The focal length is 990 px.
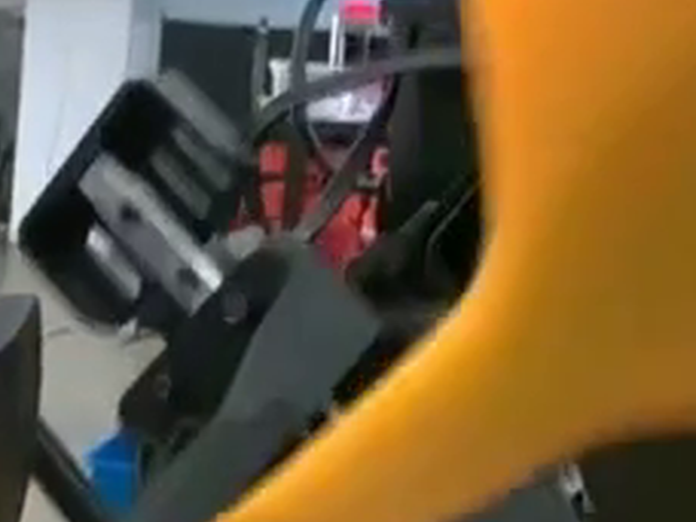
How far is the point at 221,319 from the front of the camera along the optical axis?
0.684 ft

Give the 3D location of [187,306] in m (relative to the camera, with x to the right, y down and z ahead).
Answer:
(-0.038, 0.010, 0.225)

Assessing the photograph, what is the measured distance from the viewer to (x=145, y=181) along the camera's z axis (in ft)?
0.752

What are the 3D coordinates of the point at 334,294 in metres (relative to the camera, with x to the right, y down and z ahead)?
(-0.004, 0.006, 0.199)

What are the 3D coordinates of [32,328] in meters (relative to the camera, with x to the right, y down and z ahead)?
(-0.033, 0.007, 0.098)

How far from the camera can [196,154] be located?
0.221 metres

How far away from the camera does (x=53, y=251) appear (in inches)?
9.26

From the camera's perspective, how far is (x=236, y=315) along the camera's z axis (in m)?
0.205

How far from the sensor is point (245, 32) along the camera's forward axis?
5.061 metres

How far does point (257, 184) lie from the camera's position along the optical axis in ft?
0.734

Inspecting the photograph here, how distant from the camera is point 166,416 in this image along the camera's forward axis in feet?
0.688

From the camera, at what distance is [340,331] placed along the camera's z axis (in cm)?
19.5
